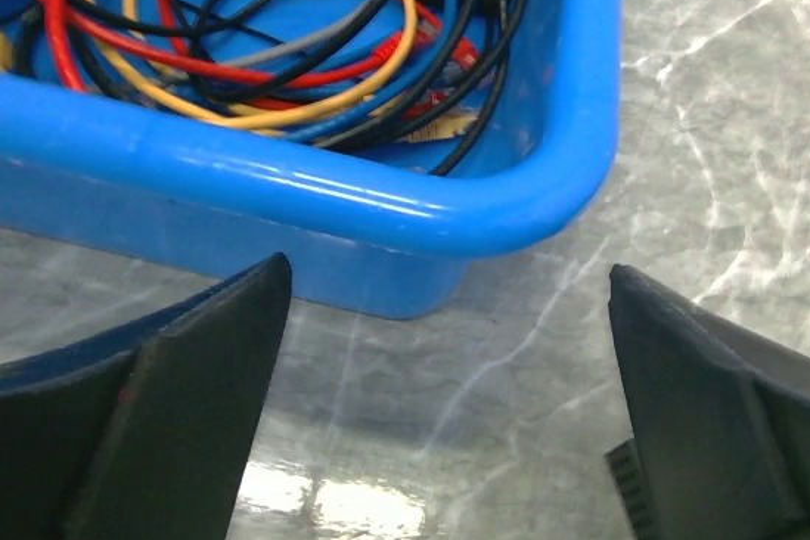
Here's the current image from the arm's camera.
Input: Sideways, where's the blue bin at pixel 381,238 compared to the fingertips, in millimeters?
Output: Left by 13 mm.
